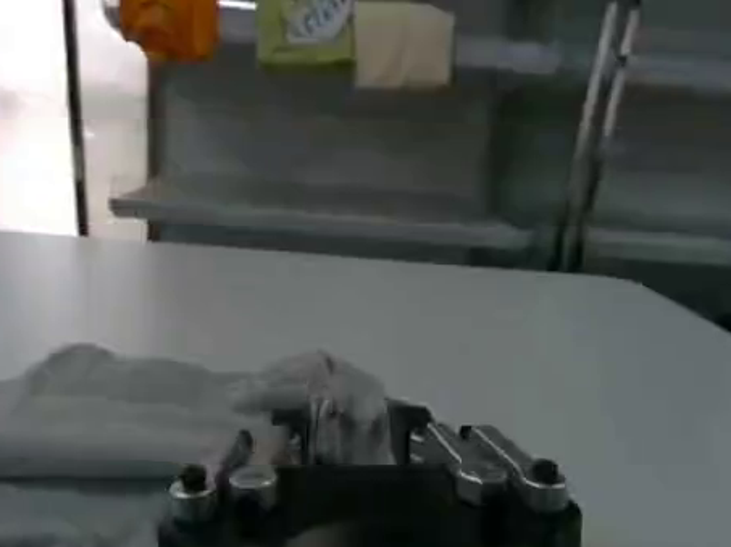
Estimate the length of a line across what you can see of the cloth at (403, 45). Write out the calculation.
Actual size ≈ 18.9 cm
Opposite edges: (355, 45), (452, 45)
Apparent size = 452 − 355 = 97 px
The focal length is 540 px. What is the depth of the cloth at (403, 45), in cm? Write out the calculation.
Distance = focal length × actual size / apparent size = 540 × 18.9 / 97 = 105.2 cm
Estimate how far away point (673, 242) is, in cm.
123.5
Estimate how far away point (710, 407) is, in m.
0.347
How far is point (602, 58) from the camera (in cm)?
94.7
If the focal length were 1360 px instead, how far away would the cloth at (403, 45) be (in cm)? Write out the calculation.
Distance = focal length × actual size / apparent size = 1360 × 18.9 / 97 = 265.0 cm
